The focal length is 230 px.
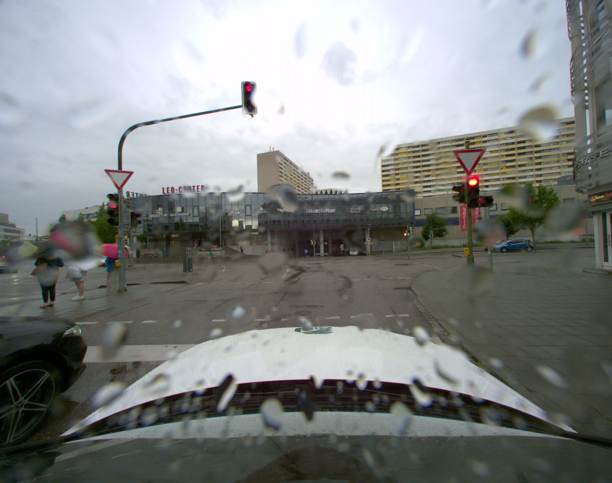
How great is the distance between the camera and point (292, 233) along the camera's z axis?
192 feet

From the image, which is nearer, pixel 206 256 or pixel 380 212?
pixel 206 256

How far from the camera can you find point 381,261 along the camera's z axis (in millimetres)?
19016

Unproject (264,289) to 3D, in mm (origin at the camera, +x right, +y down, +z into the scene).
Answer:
(-1572, 1682, 7833)

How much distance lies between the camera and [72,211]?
78.0 meters

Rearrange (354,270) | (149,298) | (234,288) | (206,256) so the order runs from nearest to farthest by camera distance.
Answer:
(149,298)
(234,288)
(354,270)
(206,256)

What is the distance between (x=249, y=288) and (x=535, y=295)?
26.5ft

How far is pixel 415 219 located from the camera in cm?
4533

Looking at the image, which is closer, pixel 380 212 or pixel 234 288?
pixel 234 288

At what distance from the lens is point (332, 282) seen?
8.90 meters

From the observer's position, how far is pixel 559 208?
103 ft

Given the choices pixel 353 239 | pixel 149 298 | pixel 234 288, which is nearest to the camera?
pixel 149 298

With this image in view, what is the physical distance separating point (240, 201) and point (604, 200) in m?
42.7

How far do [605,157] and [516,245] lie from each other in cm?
2202

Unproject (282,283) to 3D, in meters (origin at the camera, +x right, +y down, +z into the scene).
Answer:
(-1.13, 1.72, 9.15)

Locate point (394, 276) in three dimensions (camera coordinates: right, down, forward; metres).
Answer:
(3.66, 1.55, 9.98)

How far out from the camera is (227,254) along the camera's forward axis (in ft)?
145

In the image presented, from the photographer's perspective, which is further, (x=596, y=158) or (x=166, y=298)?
(x=596, y=158)

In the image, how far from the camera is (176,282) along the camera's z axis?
9529 millimetres

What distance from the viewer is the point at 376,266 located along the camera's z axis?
15.0 m

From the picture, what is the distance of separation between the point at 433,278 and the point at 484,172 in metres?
4.24

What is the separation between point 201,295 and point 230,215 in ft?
134

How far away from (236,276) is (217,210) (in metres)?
34.6
